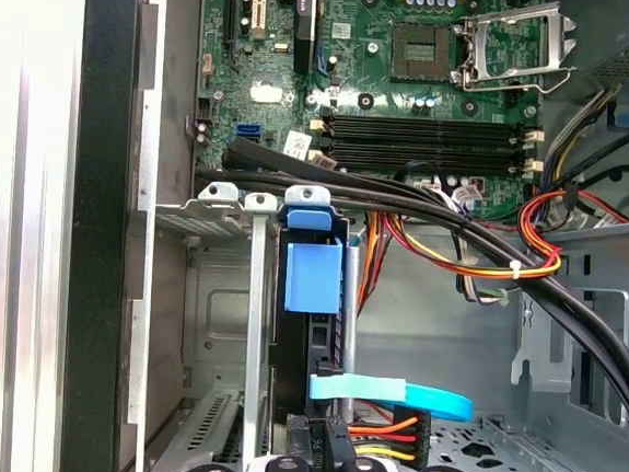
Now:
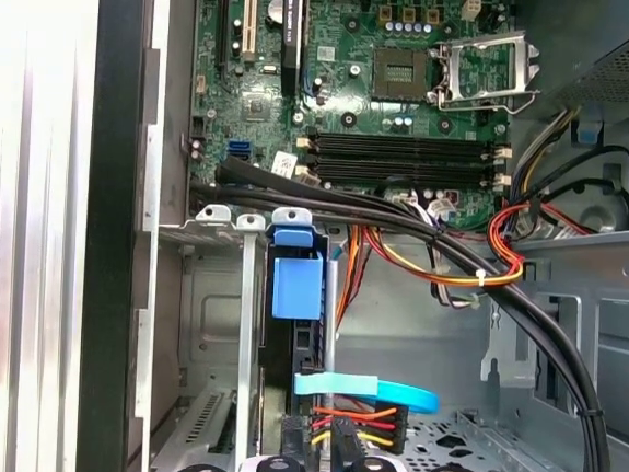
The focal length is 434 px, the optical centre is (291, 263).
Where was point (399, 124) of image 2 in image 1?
[421, 106]
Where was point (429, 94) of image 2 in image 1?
[453, 74]
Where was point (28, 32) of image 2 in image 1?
[26, 10]
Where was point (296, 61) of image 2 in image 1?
[311, 33]
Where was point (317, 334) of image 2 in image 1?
[334, 331]
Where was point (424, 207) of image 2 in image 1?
[449, 194]
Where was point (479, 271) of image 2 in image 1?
[513, 262]
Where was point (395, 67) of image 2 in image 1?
[416, 45]
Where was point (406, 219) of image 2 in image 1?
[430, 205]
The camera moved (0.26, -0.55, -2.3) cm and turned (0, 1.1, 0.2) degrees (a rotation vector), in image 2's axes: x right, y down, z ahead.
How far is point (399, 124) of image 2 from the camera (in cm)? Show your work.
Match in image 1: (421, 106)
Lens distortion: small
Corrected for the turn = (421, 106) rotated by (0, -1.1, -0.2) degrees = (411, 106)
Disparity in y = 106 - 124 = -18 px
Pixels from centre = 106 - 263 = -157 px
Depth = (focal length · move down - pixels from centre · move ahead) / disparity = (434 · (-0.55) - (-157) · (-2.3)) / (-18) = (-238.7 - 361.1) / (-18) = -599.8 / (-18) = 33.3 cm
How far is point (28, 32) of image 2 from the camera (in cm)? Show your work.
Match in image 1: (26, 10)
Lens distortion: small
Corrected for the turn = (26, 10) rotated by (0, -1.1, -0.2) degrees = (14, 8)
Disparity in y = 8 - 32 = -24 px
Pixels from centre = 8 - 263 = -255 px
Depth = (focal length · move down - pixels from centre · move ahead) / disparity = (434 · (-0.55) - (-255) · (-2.3)) / (-24) = (-238.7 - 586.5) / (-24) = -825.2 / (-24) = 34.4 cm
